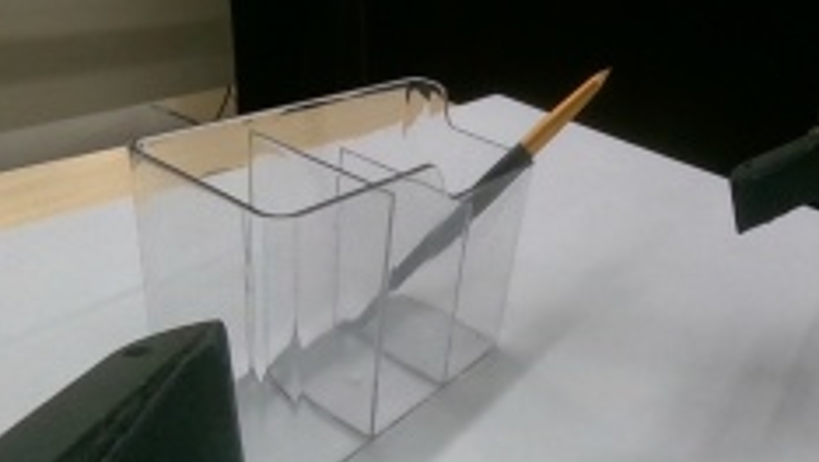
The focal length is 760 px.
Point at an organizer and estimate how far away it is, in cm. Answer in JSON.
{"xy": [330, 236], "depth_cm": 19.8}
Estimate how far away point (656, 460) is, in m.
0.28
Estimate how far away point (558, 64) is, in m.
1.19
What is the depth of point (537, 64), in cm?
122.1
